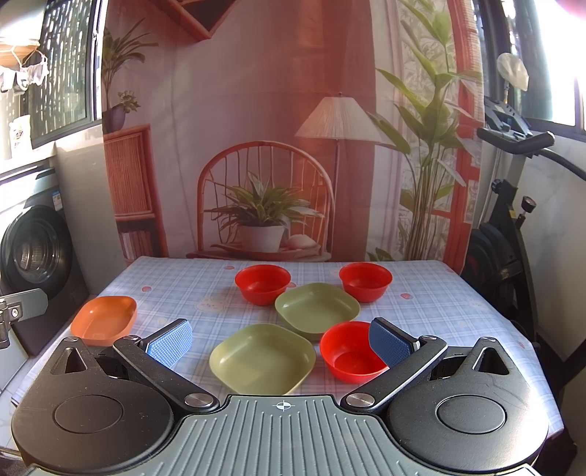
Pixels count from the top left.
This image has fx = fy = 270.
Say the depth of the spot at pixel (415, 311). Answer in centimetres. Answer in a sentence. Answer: In camera coordinates, the spot at pixel (415, 311) has a depth of 52.1 centimeters.
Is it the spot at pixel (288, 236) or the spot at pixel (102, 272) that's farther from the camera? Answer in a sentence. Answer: Between the spot at pixel (102, 272) and the spot at pixel (288, 236), the one that lies farther from the camera is the spot at pixel (102, 272).
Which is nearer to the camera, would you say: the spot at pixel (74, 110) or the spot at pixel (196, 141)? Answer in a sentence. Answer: Looking at the spot at pixel (74, 110) and the spot at pixel (196, 141), the camera sits closer to the spot at pixel (196, 141).
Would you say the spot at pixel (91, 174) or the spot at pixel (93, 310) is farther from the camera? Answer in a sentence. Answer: In this photo, of the spot at pixel (91, 174) and the spot at pixel (93, 310), the more distant one is the spot at pixel (91, 174).
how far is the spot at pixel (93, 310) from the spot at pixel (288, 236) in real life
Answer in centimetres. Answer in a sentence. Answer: The direct distance between the spot at pixel (288, 236) and the spot at pixel (93, 310) works out to 58.3 centimeters.
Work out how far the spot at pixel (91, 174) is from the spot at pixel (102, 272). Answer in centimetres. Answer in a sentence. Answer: A straight line from the spot at pixel (91, 174) to the spot at pixel (102, 272) would be 59.2 centimeters long.
